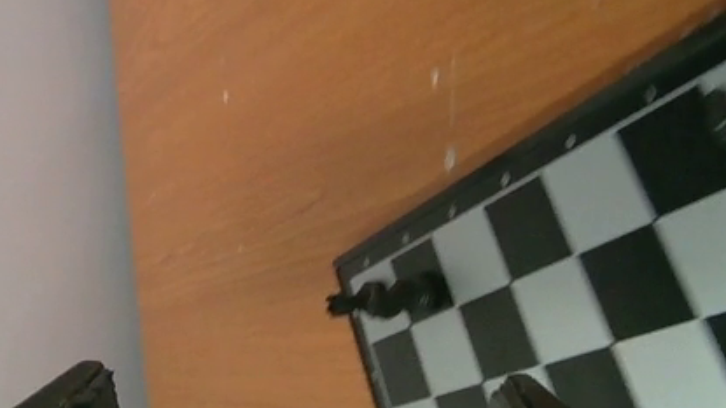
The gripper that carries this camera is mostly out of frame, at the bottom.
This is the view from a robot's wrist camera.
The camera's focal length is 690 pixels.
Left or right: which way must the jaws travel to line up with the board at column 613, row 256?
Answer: I'm going with right.
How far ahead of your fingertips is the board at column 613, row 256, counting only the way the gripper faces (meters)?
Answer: That'd be 0.117 m.
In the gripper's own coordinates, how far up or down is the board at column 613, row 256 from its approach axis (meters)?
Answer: You'd move 0.058 m down.
